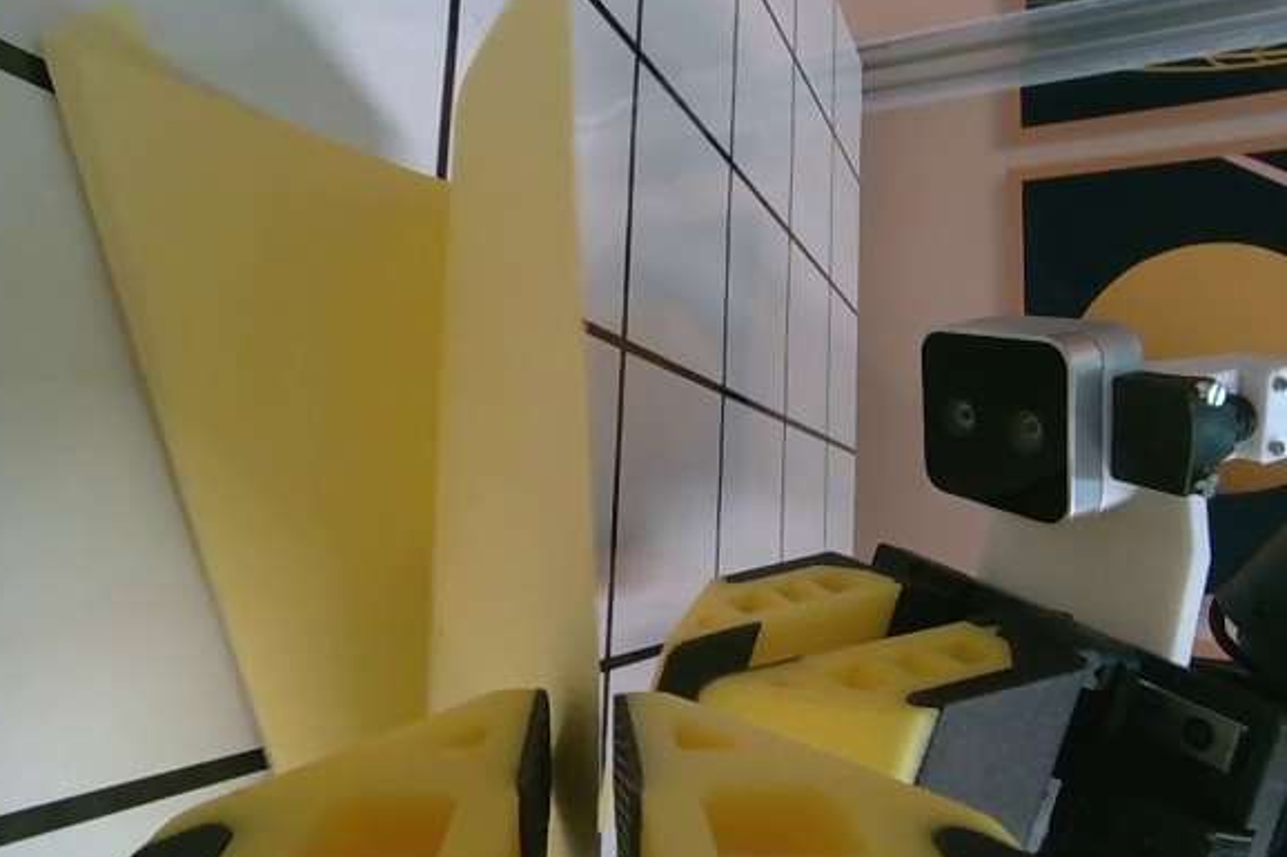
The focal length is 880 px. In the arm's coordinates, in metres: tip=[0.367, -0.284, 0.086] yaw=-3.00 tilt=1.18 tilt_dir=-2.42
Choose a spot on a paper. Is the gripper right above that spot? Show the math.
Paper: pixel (355, 326)
Spot straight below the gripper: (118, 660)
Offset right in the picture ≈ 0.046 m
Offset up in the picture ≈ 0.055 m
Picture right, in the arm's axes = (cos(yaw), sin(yaw)) = (cos(-3.00), sin(-3.00)) = (-0.990, -0.141)
Picture up, in the arm's axes = (-sin(yaw), cos(yaw)) = (0.141, -0.990)
Move = offset right × picture right + offset up × picture up = 0.046 × (-0.990, -0.141) + 0.055 × (0.141, -0.990) = (-0.038, -0.061) m
New position = tip + move = (0.367, -0.284) + (-0.038, -0.061) = (0.329, -0.345) m
Length of the move = √((-0.038)² + (-0.061)²) = 0.072 m
Lined up (within 0.02 m)? 0.072 ≥ 0.02, so no
